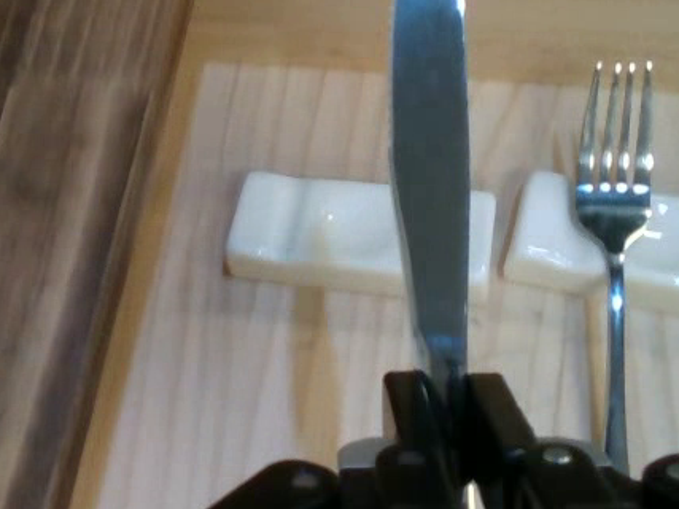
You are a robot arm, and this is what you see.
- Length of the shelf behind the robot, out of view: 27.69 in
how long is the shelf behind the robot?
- The shelf behind the robot is 27.69 in long.
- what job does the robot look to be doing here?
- handling cutlery, maybe setting it out
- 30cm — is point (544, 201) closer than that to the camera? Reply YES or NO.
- NO
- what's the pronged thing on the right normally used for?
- picking up food to eat
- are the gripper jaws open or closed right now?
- closed on something
